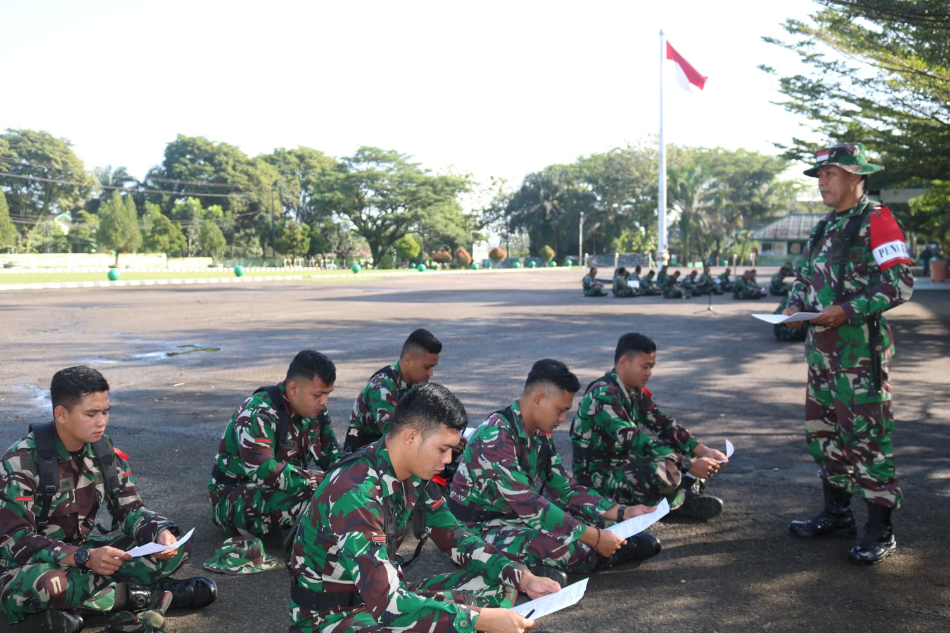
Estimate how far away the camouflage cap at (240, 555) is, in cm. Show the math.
Opposite edges: (202, 565), (276, 564)
Real span ≈ 38.9 cm
Span in pixels = √((276 − 202)² + (565 − 564)²) = 74 px
Focal length ≈ 800 px
Depth = focal length × real span / span in pixels = 800 × 38.9 / 74 = 420.5 cm
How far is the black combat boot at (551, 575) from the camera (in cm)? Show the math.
Opposite edges: (530, 567), (567, 584)
Real span ≈ 19.7 cm
Span in pixels = √((567 − 530)² + (584 − 567)²) = 41 px
Depth = focal length × real span / span in pixels = 800 × 19.7 / 41 = 384.4 cm
